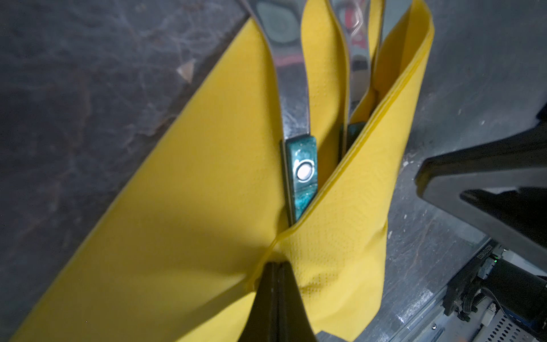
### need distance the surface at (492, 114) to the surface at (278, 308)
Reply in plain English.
approx 24.3 centimeters

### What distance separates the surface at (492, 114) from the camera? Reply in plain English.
I'd estimate 17.6 centimeters.

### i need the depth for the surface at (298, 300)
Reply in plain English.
Around 6.9 centimeters.

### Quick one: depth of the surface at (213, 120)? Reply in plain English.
6.2 centimeters, roughly.

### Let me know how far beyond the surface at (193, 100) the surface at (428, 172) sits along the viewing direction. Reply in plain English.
Approximately 3.1 centimeters.

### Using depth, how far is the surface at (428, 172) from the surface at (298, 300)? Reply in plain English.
Roughly 7.9 centimeters.

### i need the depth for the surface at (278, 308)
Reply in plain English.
The depth is 6.8 centimeters.

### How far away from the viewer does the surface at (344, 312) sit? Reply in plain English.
Around 10.9 centimeters.

